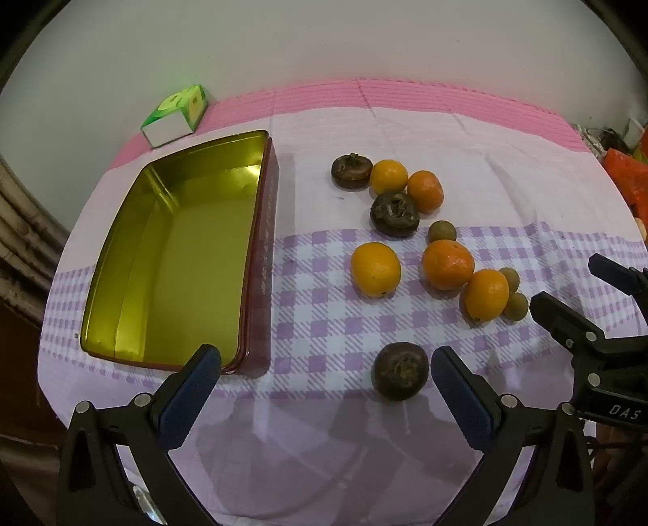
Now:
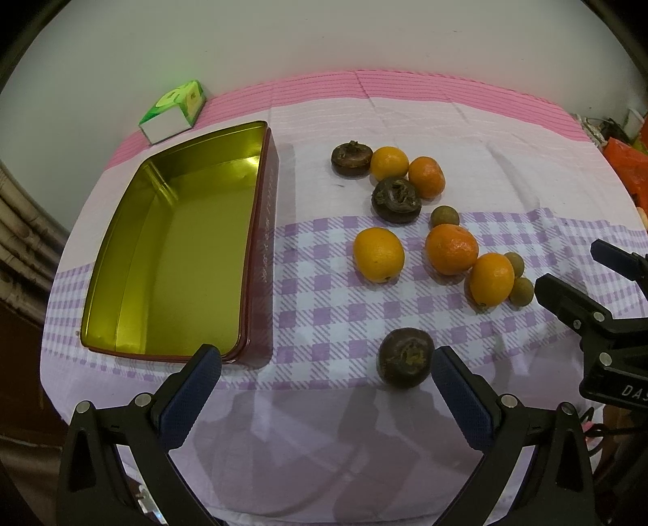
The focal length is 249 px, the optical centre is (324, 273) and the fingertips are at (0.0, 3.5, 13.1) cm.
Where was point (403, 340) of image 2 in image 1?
[397, 354]
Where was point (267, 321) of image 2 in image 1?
[265, 332]
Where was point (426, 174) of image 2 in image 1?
[425, 188]
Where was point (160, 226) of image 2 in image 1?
[161, 232]
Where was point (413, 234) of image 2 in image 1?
[410, 248]
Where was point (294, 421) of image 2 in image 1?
[290, 430]
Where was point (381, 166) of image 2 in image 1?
[381, 179]
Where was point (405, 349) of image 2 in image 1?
[399, 363]
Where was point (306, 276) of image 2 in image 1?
[304, 289]
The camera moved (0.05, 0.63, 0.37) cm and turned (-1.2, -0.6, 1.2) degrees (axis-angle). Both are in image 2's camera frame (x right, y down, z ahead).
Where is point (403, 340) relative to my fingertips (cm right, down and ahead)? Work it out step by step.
In image 1: (397, 354)
Lens distortion: small
Corrected for the turn = (397, 354) rotated by (1.2, 0.6, -1.2) degrees = (401, 347)
Disparity in y = 347 - 340 = 7 px, too small to triangulate
Depth ≈ 15.3 cm
Right of the camera ≈ 5.2 cm
Down from the camera ≈ 4.4 cm
From the fingertips = (right, down, depth) - fingertips = (5.2, 4.4, 15.3) - (0.0, 3.5, 13.1) = (5.2, 0.9, 2.2) cm
Between the fingers? no
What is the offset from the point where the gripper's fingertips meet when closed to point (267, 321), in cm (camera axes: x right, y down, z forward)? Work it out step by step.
In image 1: (265, 332)
Lens distortion: small
Corrected for the turn = (265, 332) rotated by (1.2, 0.6, -1.2) degrees = (269, 328)
Disparity in y = 328 - 321 = 7 px, too small to triangulate
Depth ≈ 17.4 cm
Right of the camera = (x - centre x) × depth / focal length = (267 - 324) × 17.4 / 249 = -4.0 cm
Down from the camera = (y - centre y) × depth / focal length = (321 - 273) × 17.4 / 249 = 3.4 cm
From the fingertips = (right, down, depth) - fingertips = (-4.0, 3.4, 17.4) - (0.0, 3.5, 13.1) = (-4.0, -0.1, 4.3) cm
Between the fingers? no
